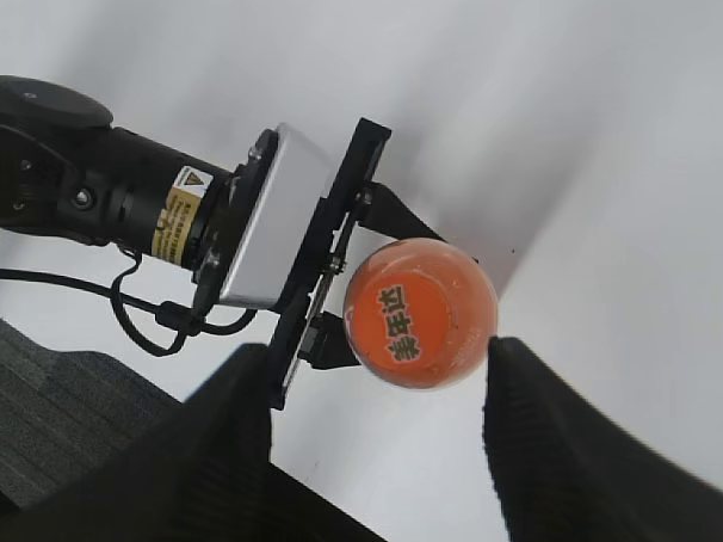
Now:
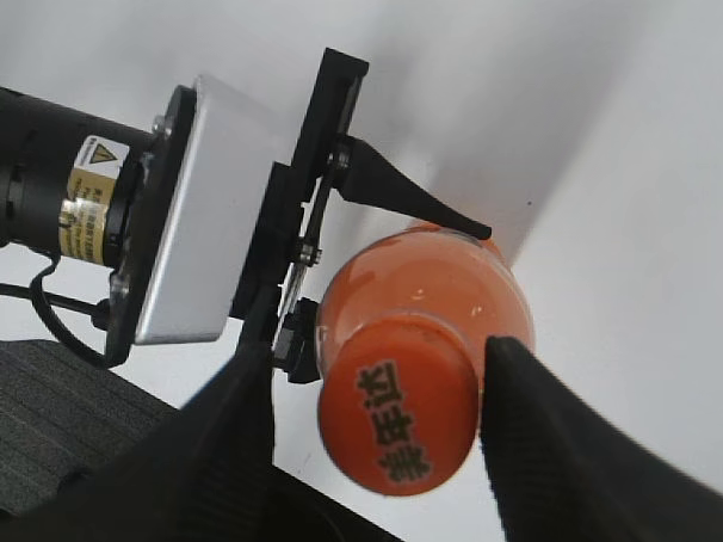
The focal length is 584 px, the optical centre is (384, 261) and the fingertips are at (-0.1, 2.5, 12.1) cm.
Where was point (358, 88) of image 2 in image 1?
[382, 148]
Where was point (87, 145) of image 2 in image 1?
[183, 172]
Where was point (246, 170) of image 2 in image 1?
[304, 192]
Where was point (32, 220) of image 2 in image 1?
[136, 223]
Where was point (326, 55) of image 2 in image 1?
[360, 122]
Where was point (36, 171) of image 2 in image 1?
[145, 187]
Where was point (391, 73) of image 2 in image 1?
[406, 146]
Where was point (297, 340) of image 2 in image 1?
[321, 335]
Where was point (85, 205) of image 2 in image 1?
[177, 215]
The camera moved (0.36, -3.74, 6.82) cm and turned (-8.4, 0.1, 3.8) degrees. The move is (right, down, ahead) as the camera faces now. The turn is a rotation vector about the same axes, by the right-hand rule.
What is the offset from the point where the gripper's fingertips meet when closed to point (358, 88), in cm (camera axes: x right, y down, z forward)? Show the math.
Match in image 1: (382, 148)
Lens distortion: small
Corrected for the turn = (382, 148) rotated by (8.4, -0.1, -3.8) degrees = (370, 56)
Shift in y = 56 - 88 = -32 px
Pixels from centre = 56 - 261 = -205 px
Depth = (focal length · move down - pixels from centre · move ahead) / shift = (584 · (-3.74) - (-205) · 6.82) / (-32) = (-2184.16 - (-1398.1)) / (-32) = -786.06 / (-32) = 24.6 cm
Right of the camera = (x - centre x) · depth / focal length = (358 - 384) · 24.6 / 584 = -1.1 cm
Down from the camera = (y - centre y) · depth / focal length = (88 - 261) · 24.6 / 584 = -7.3 cm
From the fingertips = (right, down, depth) - fingertips = (-1.1, -7.3, 24.6) - (-0.1, 2.5, 12.1) = (-1.0, -9.8, 12.5) cm
Would closing now pinch that exact spot? no
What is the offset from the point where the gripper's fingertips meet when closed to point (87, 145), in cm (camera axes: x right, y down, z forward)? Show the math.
Match in image 1: (183, 172)
Lens distortion: small
Corrected for the turn = (183, 172) rotated by (8.4, -0.1, -3.8) degrees = (167, 96)
Shift in x = 167 - 87 = 80 px
Pixels from centre = 167 - 384 = -217 px
Depth = (focal length · move right - pixels from centre · move ahead) / shift = (584 · 0.36 - (-217) · 6.82) / 80 = (210.24 - (-1479.94)) / 80 = 1690.18 / 80 = 21.1 cm
Right of the camera = (x - centre x) · depth / focal length = (87 - 384) · 21.1 / 584 = -10.7 cm
Down from the camera = (y - centre y) · depth / focal length = (145 - 261) · 21.1 / 584 = -4.2 cm
From the fingertips = (right, down, depth) - fingertips = (-10.7, -4.2, 21.1) - (-0.1, 2.5, 12.1) = (-10.6, -6.7, 9.0) cm
Would closing now pinch that exact spot? no
